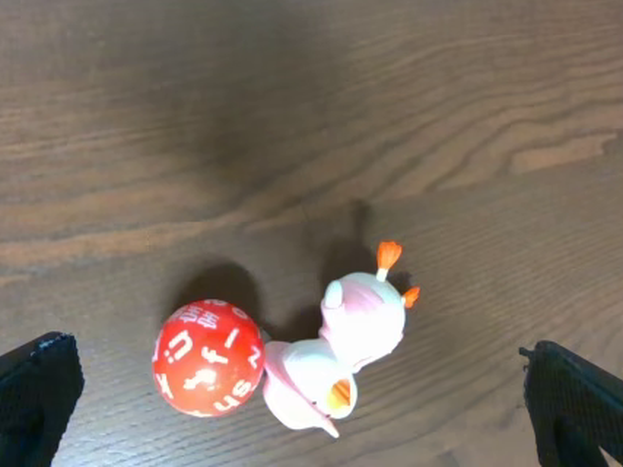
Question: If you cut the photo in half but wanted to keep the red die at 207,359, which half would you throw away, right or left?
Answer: right

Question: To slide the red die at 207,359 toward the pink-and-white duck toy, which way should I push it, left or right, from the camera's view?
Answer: right

